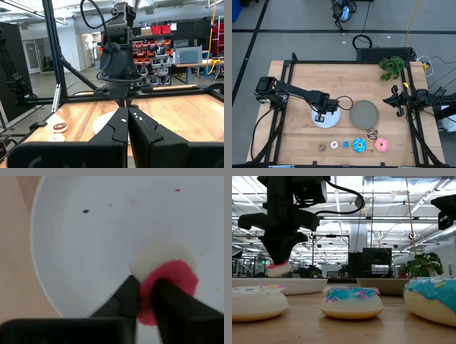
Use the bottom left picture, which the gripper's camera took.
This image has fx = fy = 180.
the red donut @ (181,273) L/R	right
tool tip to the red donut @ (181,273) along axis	8mm
